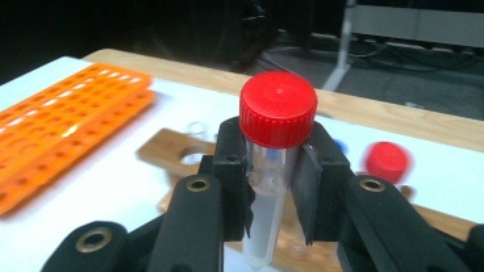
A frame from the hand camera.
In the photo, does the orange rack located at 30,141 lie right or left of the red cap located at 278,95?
left

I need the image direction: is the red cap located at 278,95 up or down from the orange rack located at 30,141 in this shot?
up

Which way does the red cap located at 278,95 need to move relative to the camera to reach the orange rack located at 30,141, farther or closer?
farther

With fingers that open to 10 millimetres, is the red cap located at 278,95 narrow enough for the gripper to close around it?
No.

